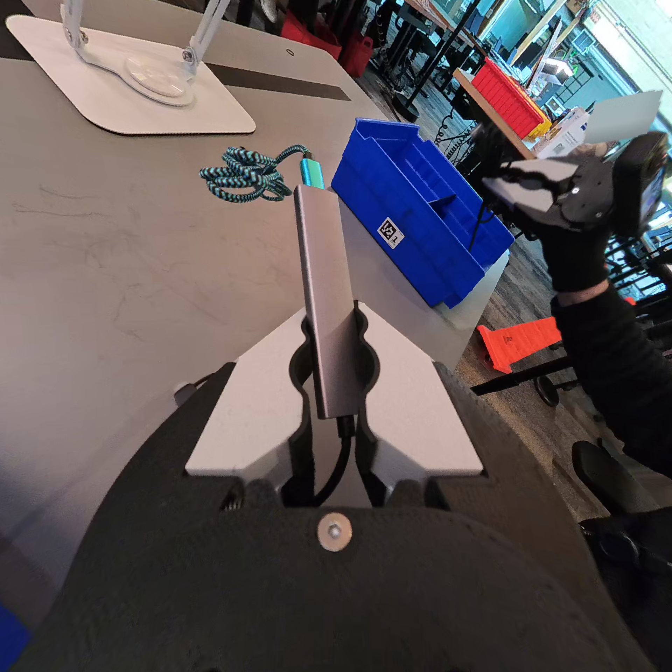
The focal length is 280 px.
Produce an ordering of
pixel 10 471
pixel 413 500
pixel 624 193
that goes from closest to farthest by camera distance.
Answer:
pixel 413 500 → pixel 10 471 → pixel 624 193

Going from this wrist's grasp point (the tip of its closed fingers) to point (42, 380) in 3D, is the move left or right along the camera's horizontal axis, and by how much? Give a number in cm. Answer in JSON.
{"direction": "left", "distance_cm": 19.4}

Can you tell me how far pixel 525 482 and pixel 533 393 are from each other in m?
2.35

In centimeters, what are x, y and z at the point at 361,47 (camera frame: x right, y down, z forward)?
(25.2, -281.8, 275.7)

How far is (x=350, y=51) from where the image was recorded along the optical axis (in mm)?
2779

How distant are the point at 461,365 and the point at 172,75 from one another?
167.2 centimetres

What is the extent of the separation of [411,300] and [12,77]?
1.641 feet

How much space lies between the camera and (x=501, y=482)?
0.06m

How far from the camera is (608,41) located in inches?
173.81

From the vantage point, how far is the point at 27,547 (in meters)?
0.15

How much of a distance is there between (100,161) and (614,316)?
2.191 feet

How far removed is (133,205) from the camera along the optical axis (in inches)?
10.81

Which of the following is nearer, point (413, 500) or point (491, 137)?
point (413, 500)

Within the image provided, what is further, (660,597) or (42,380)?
(660,597)

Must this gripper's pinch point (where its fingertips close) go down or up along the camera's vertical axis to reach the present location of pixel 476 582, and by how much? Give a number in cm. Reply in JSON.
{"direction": "down", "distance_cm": 5.3}

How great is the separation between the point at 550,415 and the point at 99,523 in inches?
97.46

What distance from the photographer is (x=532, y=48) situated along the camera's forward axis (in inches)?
185.20

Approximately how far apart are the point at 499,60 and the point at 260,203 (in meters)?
6.73

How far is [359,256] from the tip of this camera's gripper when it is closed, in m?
0.29

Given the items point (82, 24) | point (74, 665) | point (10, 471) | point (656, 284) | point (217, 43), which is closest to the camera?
point (74, 665)

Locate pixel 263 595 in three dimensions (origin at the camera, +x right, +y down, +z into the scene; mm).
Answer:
(-11, 39, 42)

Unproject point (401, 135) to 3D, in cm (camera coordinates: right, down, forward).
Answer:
(11.7, -35.8, 50.4)

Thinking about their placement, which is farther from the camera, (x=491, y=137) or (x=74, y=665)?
(x=491, y=137)

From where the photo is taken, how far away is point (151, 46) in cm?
38.9

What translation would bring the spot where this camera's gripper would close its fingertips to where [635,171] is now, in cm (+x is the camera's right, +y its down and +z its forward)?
(28.3, -14.0, 11.5)

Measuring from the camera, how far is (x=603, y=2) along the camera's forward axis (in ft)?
14.09

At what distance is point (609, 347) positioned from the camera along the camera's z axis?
1.384ft
